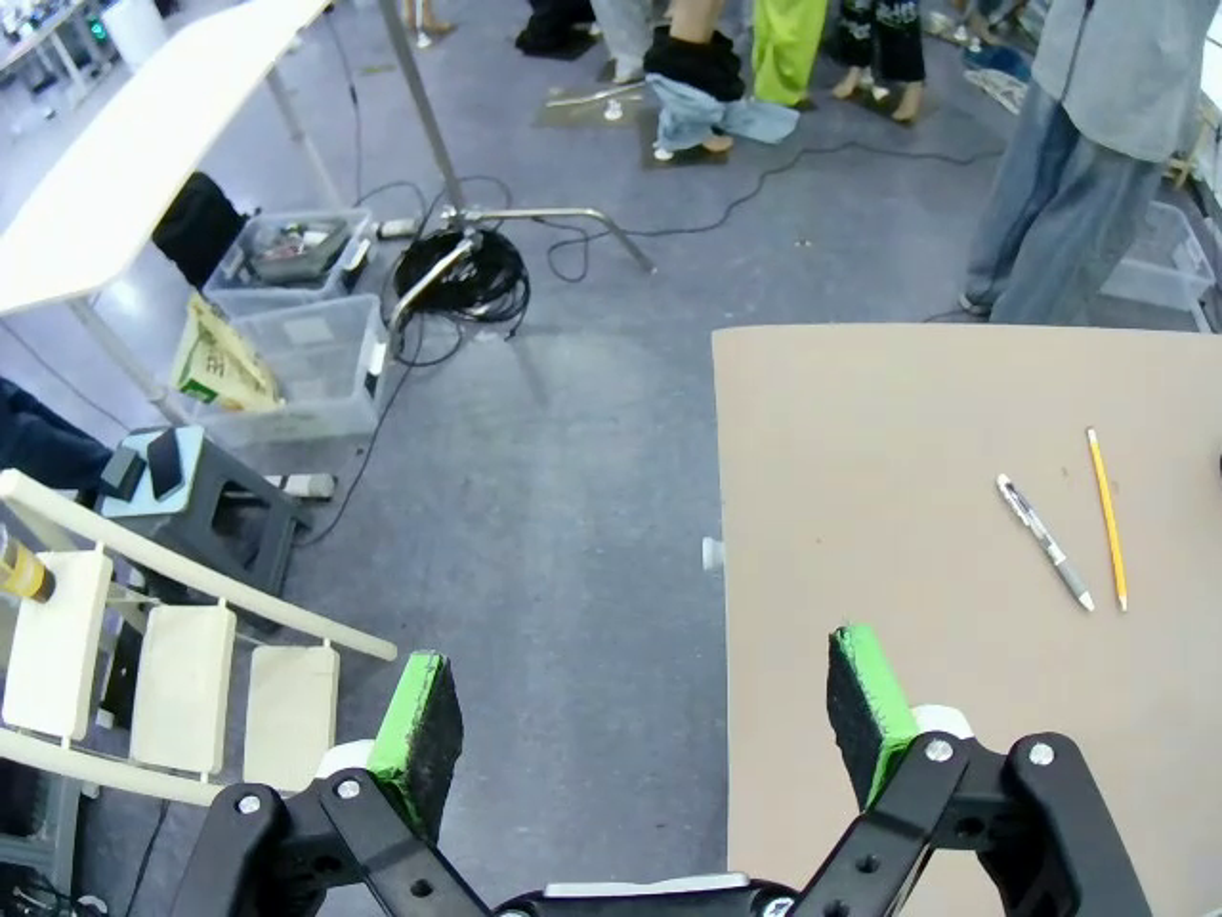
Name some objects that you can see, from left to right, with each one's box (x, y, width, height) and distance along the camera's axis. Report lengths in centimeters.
- white table: [0, 0, 344, 422], 101.0 cm
- yellow bottle: [0, 523, 55, 81], 76.0 cm
- cream step shelf: [0, 470, 397, 334], 94.6 cm
- gray step stool: [99, 426, 210, 168], 117.6 cm
- black smartphone: [147, 428, 38, 73], 120.8 cm
- black backpack: [153, 172, 95, 116], 190.3 cm
- clear plastic bin: [189, 294, 199, 153], 187.7 cm
- clear plastic bin: [202, 208, 170, 111], 195.8 cm
- white table: [714, 325, 508, 592], 51.0 cm
- mannequin leg: [752, 0, 75, 105], 188.0 cm
- mannequin leg: [876, 0, 50, 122], 191.8 cm
- gray pen: [997, 474, 97, 137], 52.0 cm
- clear plastic bin: [1102, 203, 112, 108], 168.0 cm

